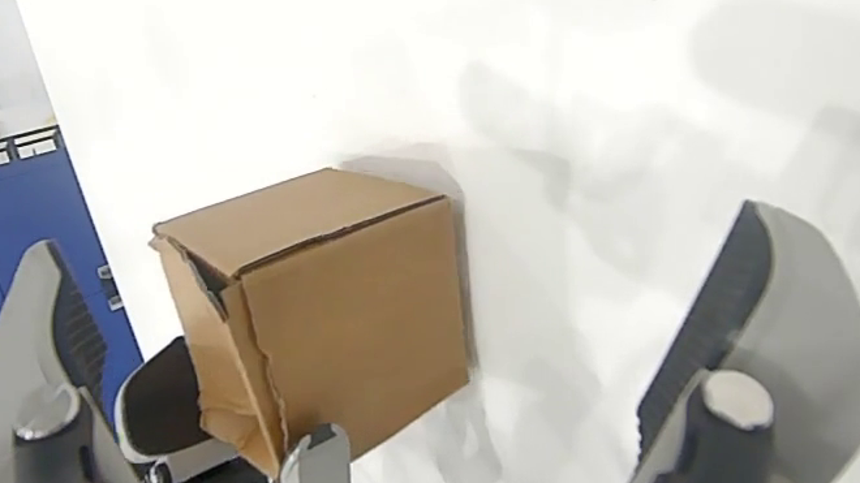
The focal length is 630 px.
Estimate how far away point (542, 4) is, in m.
0.17
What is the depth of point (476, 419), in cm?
25.6
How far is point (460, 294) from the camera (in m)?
0.24
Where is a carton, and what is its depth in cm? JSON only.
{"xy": [345, 315], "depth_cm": 20.0}
